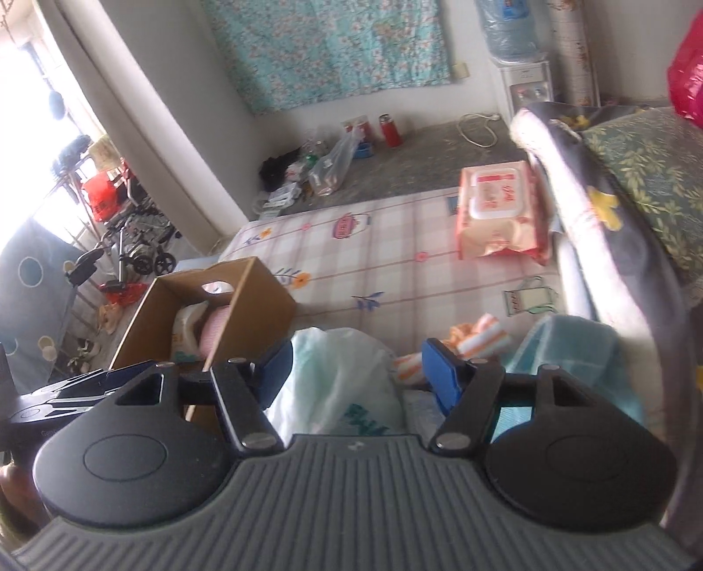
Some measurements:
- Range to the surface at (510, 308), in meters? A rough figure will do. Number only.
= 0.40
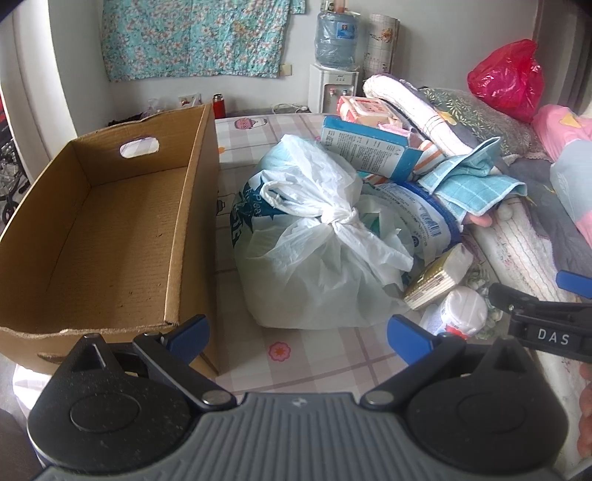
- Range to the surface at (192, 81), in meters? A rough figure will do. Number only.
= 1.50
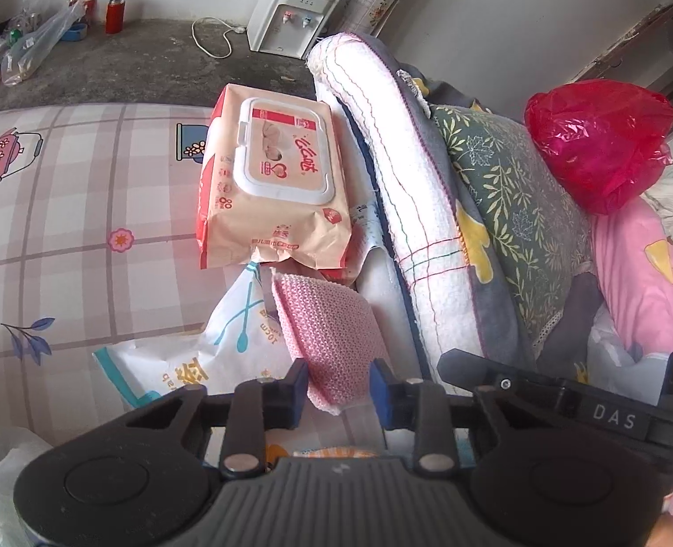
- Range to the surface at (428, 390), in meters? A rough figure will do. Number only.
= 0.09
